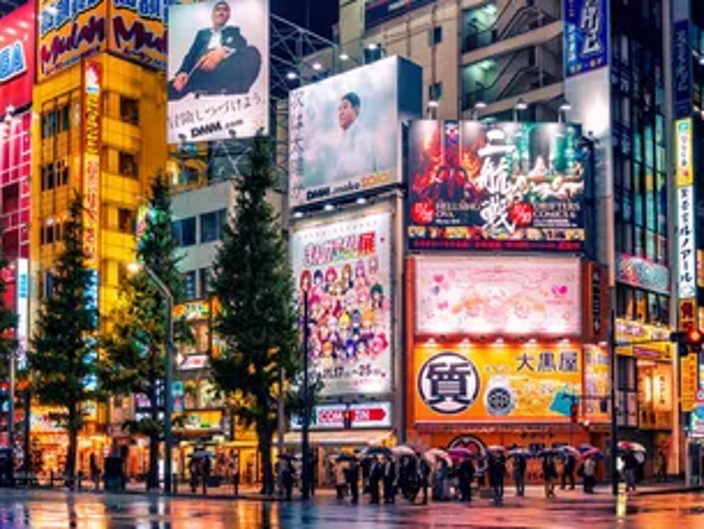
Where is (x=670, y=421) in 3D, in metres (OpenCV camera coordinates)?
(17.46, 8.59, 61.27)

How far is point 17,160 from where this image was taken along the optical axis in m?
79.5

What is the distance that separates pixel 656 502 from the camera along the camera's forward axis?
118 feet

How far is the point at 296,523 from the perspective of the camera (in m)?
25.7

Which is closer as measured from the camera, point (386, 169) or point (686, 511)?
point (686, 511)

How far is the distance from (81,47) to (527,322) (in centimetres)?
3833

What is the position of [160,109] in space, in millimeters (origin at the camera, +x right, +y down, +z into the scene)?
(-12736, -10281, 76420)

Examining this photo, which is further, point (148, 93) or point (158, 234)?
point (148, 93)

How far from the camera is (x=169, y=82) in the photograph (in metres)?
63.6

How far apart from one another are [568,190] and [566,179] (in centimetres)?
57

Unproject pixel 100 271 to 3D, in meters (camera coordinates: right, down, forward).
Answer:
(-15.34, 0.44, 69.81)

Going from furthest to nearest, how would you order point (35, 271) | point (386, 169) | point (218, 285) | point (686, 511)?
point (35, 271) → point (386, 169) → point (218, 285) → point (686, 511)

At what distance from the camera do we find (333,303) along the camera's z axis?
5650cm

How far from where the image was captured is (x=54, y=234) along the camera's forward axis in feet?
246

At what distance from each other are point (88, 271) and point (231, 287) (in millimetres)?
12540

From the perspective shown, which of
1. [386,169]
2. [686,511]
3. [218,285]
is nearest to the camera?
[686,511]

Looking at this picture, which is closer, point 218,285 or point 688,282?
point 218,285

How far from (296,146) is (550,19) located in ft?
55.0

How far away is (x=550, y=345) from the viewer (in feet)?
176

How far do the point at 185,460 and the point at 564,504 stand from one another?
30.5 m

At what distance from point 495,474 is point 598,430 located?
16.4 meters

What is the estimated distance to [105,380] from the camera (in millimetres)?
50429

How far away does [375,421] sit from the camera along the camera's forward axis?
53.5 meters
